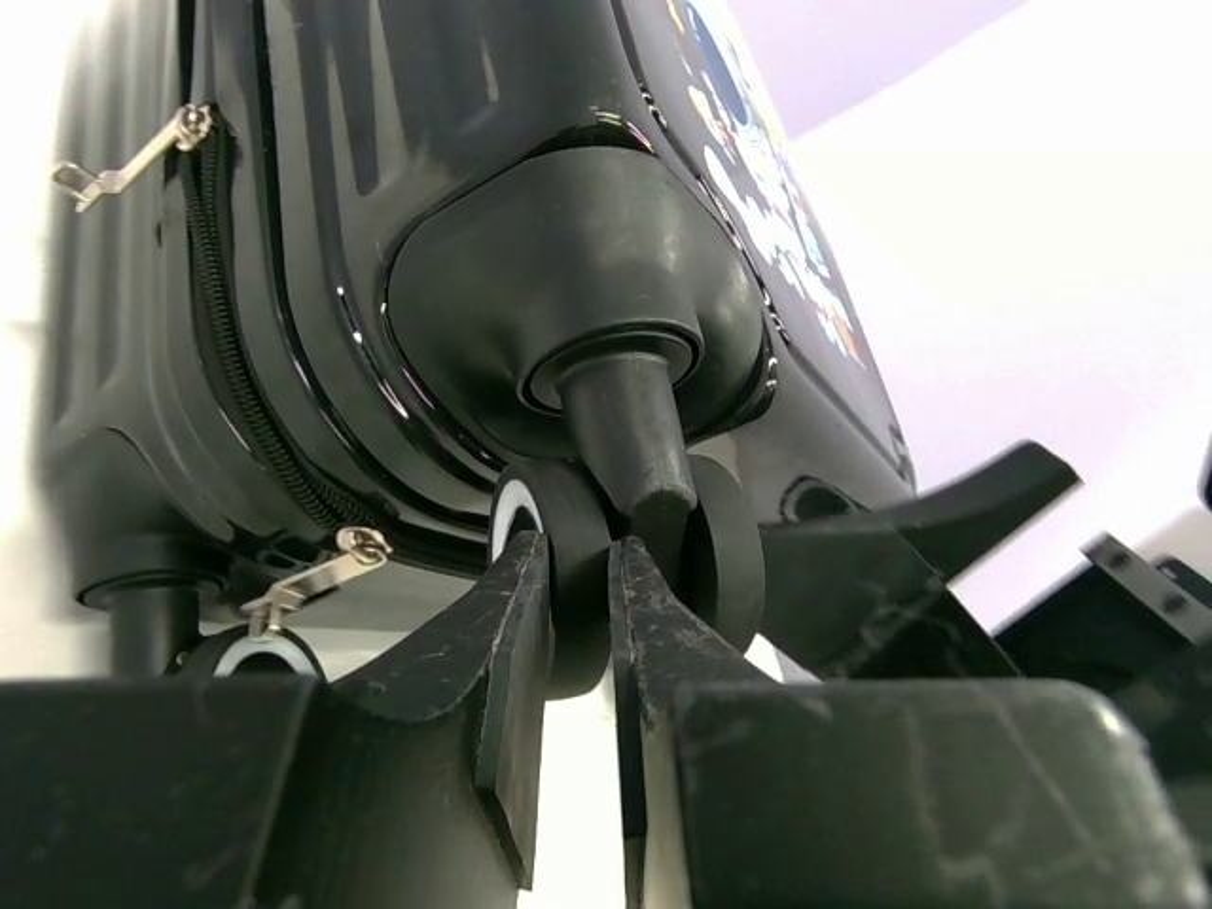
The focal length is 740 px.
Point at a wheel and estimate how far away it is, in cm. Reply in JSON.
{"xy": [722, 586], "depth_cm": 13.1}
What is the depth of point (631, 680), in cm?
7.8
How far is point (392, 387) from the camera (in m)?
0.14
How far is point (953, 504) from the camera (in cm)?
22.3
